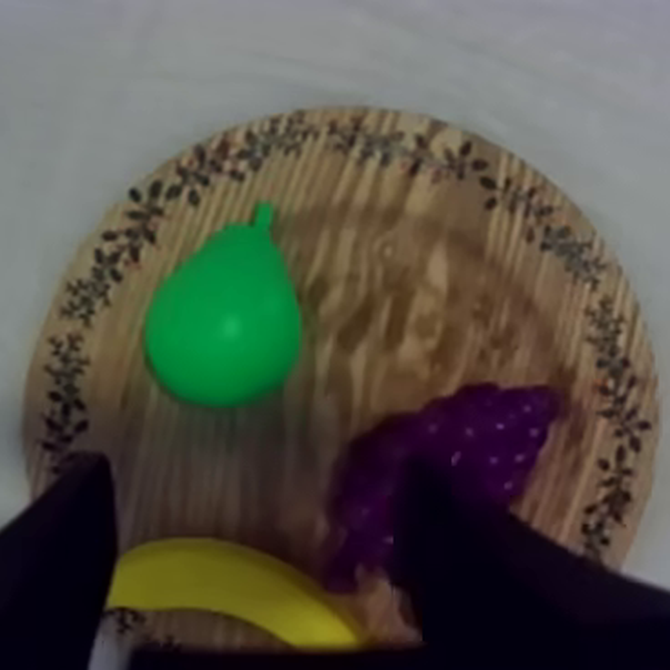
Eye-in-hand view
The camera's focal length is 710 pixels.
Does hugging the left side of the frame give more or less clearance from the wooden board at (461, 286) than hugging the right side? More.
To hold on to the pear with a single half-width crop, which side should I cut away, right or left? Right.
Pushed sideways the short way to the frame's border, which border does the pear hit, right or left? Left.
